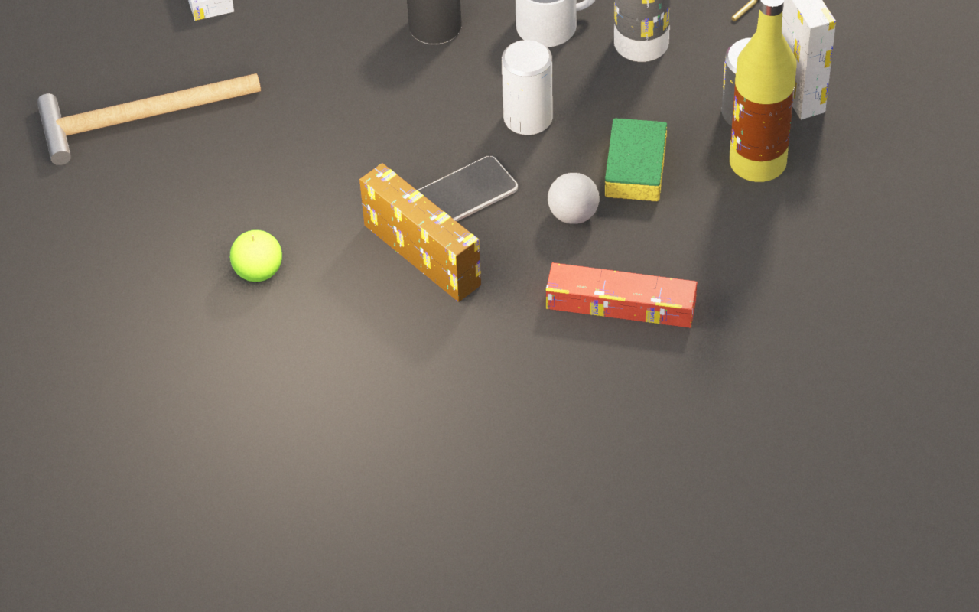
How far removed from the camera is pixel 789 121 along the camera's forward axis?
316.3 cm

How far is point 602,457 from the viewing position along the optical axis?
2.956 m

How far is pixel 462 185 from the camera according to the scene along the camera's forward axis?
10.575 feet

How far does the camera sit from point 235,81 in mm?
3329

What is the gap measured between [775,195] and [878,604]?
24.84 inches

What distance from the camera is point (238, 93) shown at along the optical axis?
333.1 cm

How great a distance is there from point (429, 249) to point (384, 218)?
0.287 feet

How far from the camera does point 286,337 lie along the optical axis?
10.118ft

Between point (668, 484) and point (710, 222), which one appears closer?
point (668, 484)

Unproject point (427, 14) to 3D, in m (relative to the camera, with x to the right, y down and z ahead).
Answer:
(-0.086, -0.400, 3.348)

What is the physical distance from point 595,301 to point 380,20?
1.992ft

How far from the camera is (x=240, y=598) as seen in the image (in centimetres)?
284.7

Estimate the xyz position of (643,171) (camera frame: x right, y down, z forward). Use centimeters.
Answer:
(20.2, -17.6, 319.2)

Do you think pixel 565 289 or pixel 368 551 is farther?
pixel 565 289

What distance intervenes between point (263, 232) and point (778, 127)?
67.6 centimetres

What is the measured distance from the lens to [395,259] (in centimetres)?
315.8
